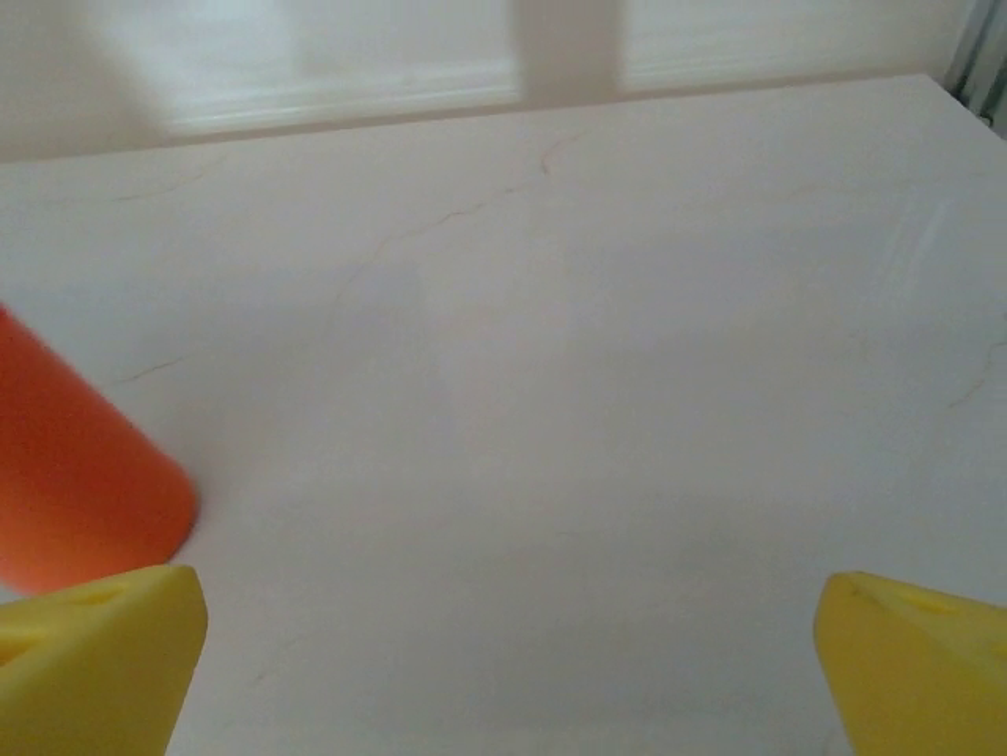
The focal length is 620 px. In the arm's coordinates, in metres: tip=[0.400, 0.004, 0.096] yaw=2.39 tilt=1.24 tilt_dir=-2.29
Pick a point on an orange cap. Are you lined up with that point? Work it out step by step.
Orange cap: pixel (96, 504)
Spot straight below the gripper: (539, 746)
Offset right in the image ≈ -0.121 m
Offset up in the image ≈ 0.053 m
Image right, in the arm's axes = (cos(yaw), sin(yaw)) = (cos(2.39), sin(2.39)) = (-0.731, 0.683)
Image up, in the arm's axes = (-sin(yaw), cos(yaw)) = (-0.683, -0.731)
Move = offset right × image right + offset up × image up = -0.121 × (-0.731, 0.683) + 0.053 × (-0.683, -0.731) = (0.052, -0.121) m
Goal = tip + move = (0.400, 0.004) + (0.052, -0.121) = (0.452, -0.117) m
Distance to move = √(0.052² + (-0.121)²) = 0.132 m
Lined up (within 0.02 m)? 0.132 ≥ 0.02, so no
